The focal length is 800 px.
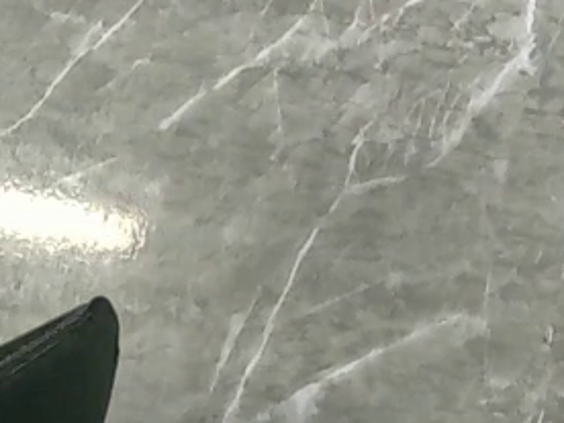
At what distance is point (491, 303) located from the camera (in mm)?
363

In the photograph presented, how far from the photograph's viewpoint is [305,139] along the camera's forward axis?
1.167 ft

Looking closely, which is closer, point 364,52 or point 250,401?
point 250,401

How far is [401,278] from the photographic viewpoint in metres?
0.356

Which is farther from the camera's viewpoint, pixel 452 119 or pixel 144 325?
pixel 452 119

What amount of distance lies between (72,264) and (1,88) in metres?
0.076

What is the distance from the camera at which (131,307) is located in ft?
1.093

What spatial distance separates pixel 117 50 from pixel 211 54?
3.9 centimetres

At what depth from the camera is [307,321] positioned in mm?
346

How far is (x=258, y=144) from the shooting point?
1.155 feet

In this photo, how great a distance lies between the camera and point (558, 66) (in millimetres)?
385

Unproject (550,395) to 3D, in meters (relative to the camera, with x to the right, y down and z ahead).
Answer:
(0.126, 0.087, 0.363)

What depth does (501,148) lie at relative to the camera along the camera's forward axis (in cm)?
37.4

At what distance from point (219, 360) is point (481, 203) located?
0.139 m

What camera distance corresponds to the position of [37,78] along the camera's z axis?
0.338 metres

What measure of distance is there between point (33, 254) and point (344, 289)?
0.420ft

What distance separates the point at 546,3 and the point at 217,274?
21.1 centimetres

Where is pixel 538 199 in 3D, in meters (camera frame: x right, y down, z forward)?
(0.123, -0.006, 0.374)

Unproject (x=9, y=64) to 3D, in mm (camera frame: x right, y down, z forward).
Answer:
(-108, -59, 337)

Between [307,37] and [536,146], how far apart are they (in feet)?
0.398

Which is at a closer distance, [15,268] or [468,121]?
[15,268]
